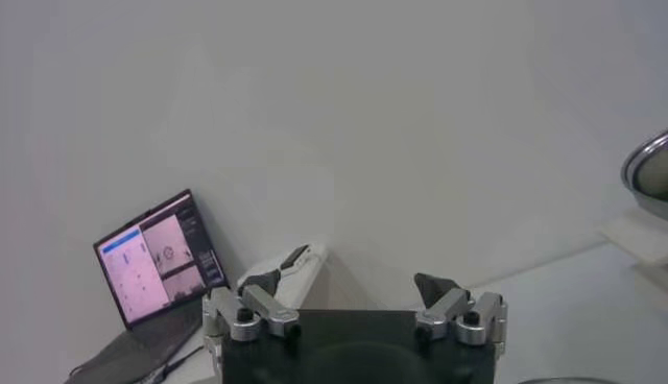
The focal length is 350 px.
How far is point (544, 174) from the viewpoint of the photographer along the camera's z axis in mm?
610

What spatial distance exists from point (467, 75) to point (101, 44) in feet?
2.714

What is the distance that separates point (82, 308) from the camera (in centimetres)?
102.9

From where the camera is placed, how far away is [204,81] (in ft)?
2.483

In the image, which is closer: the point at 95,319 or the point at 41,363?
the point at 95,319

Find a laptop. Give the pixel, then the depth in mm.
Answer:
(151,261), 877 mm

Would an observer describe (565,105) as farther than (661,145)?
Yes

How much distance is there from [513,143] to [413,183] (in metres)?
0.189

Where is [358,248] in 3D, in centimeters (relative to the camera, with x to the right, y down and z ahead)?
(5.2, 11.0, 74.1)

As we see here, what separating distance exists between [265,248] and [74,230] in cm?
59.9

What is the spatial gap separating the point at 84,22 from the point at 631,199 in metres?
1.203

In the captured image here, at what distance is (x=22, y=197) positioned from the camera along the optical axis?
992 mm

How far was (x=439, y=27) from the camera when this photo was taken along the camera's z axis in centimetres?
60.5

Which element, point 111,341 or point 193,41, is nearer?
point 193,41

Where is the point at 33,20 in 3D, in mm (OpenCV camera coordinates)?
(-743, -438, 847)

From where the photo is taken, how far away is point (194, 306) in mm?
797

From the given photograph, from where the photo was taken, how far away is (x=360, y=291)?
0.763m

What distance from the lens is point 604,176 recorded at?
0.586m
